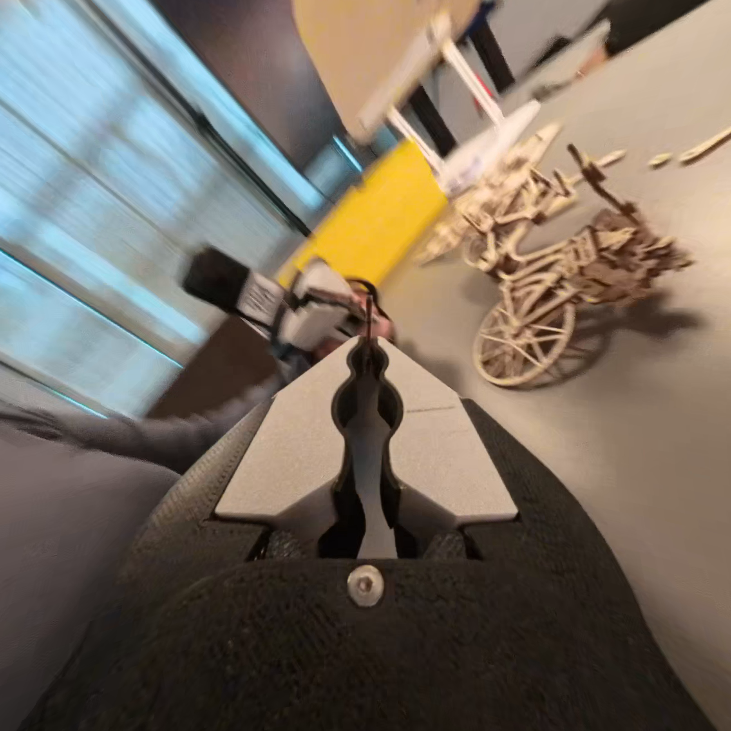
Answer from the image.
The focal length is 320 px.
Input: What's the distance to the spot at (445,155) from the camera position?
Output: 1.53 m
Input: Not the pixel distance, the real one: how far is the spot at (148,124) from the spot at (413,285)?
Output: 2.92 m
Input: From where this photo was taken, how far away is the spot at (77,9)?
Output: 1.99 m
